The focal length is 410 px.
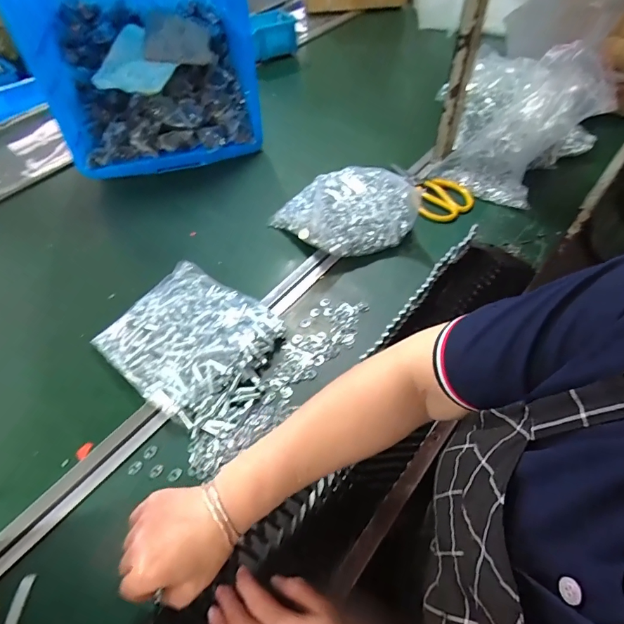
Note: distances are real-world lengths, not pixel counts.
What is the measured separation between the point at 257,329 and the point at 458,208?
0.443 metres

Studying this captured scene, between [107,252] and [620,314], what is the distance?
813 mm

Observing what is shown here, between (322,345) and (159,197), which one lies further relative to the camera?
(159,197)

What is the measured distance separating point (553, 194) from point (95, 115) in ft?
3.119

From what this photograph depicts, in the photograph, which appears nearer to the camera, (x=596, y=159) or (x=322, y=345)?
(x=322, y=345)

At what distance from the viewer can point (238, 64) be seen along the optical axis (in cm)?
84.3

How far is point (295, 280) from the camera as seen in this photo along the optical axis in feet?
2.182

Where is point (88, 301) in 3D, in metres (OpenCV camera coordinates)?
(-0.415, -0.020, 0.757)

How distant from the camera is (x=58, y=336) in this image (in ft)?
2.412

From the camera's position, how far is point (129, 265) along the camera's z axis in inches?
30.47

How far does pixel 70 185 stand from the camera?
903mm

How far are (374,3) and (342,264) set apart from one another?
149.2 centimetres

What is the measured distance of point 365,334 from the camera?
1.944ft

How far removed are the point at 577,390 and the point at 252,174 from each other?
73.8 cm

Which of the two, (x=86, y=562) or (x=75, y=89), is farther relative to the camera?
(x=75, y=89)

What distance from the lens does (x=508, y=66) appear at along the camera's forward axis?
0.792 m

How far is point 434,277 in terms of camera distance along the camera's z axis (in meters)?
0.588

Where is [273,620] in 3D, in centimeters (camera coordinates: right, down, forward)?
(-3.4, 27.3, 36.1)

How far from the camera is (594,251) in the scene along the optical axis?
1.203 meters

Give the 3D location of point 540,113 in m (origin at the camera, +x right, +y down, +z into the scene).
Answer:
(0.376, -0.327, 0.671)

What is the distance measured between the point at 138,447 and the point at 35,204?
2.241ft

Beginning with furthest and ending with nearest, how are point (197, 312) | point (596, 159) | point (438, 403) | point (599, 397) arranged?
point (596, 159) → point (197, 312) → point (438, 403) → point (599, 397)

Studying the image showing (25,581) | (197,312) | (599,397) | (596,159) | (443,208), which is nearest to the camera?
(599,397)
